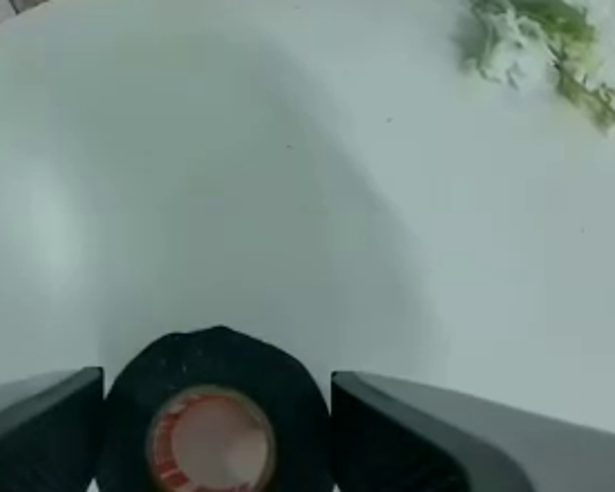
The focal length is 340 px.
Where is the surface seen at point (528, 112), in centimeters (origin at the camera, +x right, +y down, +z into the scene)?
(13.7, -7.6, 18.8)

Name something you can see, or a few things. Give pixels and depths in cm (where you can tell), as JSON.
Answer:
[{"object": "flower sprig", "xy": [542, 21]}, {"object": "white table", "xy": [182, 182], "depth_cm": 15.7}]

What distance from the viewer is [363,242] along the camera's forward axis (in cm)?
14.7

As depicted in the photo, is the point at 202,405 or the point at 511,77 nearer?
the point at 202,405

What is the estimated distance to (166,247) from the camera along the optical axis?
0.14m

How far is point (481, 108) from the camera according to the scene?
0.19 meters

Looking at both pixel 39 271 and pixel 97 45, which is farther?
pixel 97 45

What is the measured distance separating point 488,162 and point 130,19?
0.29 metres

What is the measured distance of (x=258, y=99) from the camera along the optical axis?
0.18 meters

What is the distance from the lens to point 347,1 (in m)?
0.24

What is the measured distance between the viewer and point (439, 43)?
21.5 cm

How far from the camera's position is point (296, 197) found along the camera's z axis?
155 mm

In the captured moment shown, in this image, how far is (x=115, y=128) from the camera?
0.565 feet

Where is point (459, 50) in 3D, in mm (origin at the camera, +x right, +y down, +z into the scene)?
(110, -131, 213)

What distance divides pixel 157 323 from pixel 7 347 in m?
0.08

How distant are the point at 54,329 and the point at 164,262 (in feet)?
0.19

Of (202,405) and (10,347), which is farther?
(10,347)

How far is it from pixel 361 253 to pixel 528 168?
0.350ft
